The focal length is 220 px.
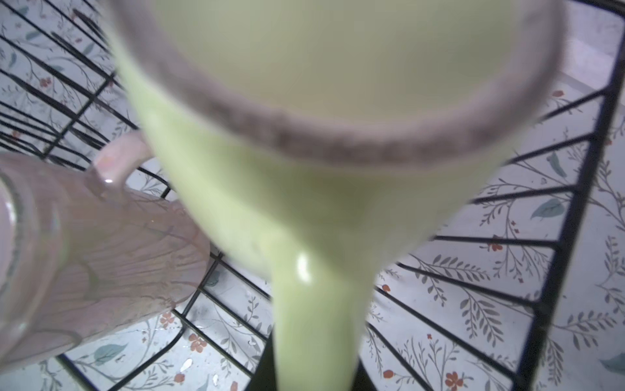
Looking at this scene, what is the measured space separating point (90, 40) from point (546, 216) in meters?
0.569

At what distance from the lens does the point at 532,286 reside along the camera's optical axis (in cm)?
18.7

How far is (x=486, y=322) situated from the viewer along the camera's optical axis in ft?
0.599

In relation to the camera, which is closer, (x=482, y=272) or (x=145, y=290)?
(x=145, y=290)

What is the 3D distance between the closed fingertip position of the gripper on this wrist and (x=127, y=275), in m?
0.096

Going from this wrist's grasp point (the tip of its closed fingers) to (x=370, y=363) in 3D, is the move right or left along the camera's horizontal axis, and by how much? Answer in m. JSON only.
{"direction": "right", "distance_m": 0.051}

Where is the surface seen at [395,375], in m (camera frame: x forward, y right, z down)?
(0.178, 0.069, 0.142)

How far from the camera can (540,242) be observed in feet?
0.640

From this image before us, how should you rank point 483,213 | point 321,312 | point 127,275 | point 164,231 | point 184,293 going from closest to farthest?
point 321,312 → point 127,275 → point 164,231 → point 184,293 → point 483,213

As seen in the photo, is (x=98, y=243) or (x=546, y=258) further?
(x=546, y=258)

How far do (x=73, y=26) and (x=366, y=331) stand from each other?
0.520 metres

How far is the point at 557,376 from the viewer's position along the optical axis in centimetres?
17.0

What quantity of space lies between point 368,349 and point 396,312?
37 millimetres

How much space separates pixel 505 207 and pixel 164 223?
28.4 cm

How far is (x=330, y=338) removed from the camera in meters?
0.070

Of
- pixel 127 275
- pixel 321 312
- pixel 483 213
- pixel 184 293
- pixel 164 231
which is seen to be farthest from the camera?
pixel 483 213

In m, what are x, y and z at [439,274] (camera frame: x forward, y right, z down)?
(0.194, 0.116, 0.071)

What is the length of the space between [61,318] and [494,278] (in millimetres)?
283

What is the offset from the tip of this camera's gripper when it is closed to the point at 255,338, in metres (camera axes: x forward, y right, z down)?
(0.098, -0.047, 0.072)

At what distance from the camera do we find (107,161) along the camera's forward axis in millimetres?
102

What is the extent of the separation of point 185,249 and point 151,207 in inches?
1.51

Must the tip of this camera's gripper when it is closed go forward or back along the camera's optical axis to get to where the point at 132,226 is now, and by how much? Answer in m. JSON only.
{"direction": "forward", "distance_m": 0.020}

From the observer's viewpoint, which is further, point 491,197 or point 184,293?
point 491,197

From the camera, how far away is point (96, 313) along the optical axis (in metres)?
0.106

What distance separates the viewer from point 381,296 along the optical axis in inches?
7.61

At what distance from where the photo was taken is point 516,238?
0.648ft

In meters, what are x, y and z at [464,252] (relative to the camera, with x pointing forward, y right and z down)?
(0.198, 0.140, 0.053)
